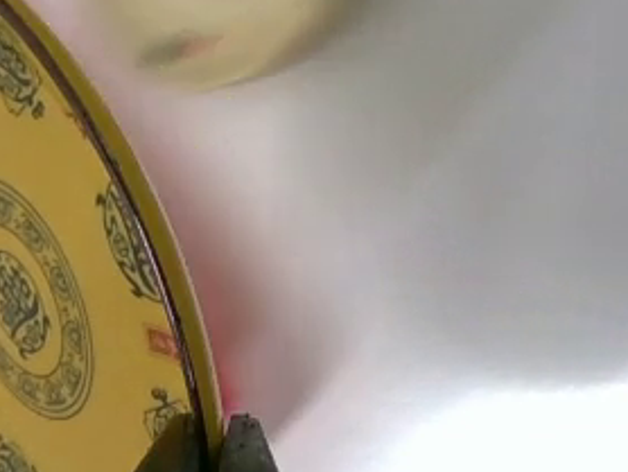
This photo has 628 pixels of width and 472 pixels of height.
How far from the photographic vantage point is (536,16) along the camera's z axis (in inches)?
11.25

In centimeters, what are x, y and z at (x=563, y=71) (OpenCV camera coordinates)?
(7.5, -5.0, 28.2)

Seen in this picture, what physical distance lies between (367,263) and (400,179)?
3.2cm

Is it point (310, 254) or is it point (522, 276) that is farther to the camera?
point (310, 254)

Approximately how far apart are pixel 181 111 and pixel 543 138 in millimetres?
148

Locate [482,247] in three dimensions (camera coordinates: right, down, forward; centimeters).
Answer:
(5.5, 0.4, 29.7)

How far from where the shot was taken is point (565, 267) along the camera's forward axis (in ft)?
0.927

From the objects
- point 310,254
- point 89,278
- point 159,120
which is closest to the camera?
point 89,278

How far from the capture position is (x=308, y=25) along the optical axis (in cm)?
32.3

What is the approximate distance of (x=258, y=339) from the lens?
13.62 inches

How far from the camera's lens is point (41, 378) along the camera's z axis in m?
0.176

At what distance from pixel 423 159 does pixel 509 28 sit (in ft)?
0.161

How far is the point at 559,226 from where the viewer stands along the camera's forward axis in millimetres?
283

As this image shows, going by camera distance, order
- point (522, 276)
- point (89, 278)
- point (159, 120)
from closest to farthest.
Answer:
1. point (89, 278)
2. point (522, 276)
3. point (159, 120)

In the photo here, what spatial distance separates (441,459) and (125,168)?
205 millimetres

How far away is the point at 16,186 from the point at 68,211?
1.6 cm

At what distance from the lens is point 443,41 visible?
0.302m

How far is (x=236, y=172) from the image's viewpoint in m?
0.350

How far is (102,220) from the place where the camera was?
0.154 m

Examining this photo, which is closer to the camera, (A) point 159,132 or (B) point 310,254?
(B) point 310,254

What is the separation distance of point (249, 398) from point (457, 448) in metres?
0.089

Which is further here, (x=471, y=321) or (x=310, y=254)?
(x=310, y=254)

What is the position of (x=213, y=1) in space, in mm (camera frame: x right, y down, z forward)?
(-39, -89, 347)
